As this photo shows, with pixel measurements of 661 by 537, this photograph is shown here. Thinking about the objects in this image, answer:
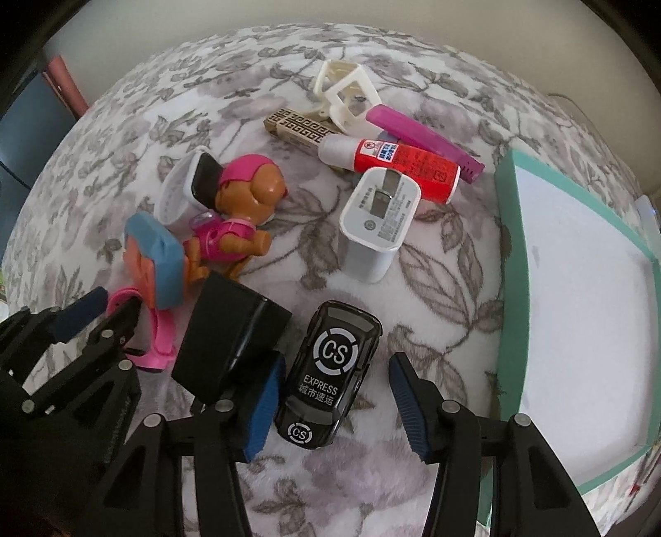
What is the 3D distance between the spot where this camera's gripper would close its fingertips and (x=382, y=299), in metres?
0.040

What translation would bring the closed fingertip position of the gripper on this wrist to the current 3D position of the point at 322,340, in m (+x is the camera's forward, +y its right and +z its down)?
(-0.027, -0.006, -0.016)

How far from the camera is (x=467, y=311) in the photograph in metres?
0.129

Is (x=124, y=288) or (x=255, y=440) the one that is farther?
(x=124, y=288)

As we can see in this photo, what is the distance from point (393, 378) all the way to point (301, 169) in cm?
13.9

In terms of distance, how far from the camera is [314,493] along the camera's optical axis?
10.3 centimetres

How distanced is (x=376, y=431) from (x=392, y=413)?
13mm

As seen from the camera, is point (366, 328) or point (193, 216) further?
point (193, 216)

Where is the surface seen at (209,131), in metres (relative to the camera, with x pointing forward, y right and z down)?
(0.173, -0.111, -0.142)

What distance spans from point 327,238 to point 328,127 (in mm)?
85

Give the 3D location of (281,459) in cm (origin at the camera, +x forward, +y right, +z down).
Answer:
(10.9, -2.8, 8.8)

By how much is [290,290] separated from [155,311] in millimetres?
76

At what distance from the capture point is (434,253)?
13.8 centimetres

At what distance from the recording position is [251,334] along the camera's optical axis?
90mm

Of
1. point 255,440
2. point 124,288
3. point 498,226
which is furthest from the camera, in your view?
point 498,226

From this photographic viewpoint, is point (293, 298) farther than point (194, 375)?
Yes

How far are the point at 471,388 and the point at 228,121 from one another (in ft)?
0.891

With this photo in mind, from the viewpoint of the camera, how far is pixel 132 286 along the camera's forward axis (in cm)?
12.0

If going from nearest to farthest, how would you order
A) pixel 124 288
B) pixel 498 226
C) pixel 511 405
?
pixel 511 405
pixel 124 288
pixel 498 226

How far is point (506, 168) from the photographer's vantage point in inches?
5.10

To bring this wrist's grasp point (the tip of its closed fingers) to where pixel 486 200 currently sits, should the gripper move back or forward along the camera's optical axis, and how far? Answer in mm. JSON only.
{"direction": "forward", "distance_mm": 19}

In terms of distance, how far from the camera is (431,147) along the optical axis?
12.6 centimetres

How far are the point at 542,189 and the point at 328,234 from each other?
0.585 ft

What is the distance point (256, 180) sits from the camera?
114mm

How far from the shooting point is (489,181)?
15.3 cm

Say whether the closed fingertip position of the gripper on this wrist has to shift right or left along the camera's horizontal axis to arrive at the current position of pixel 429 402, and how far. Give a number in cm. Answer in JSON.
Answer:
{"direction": "right", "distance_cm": 3.0}

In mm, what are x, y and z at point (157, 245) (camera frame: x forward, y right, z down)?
(95, -82, -21)
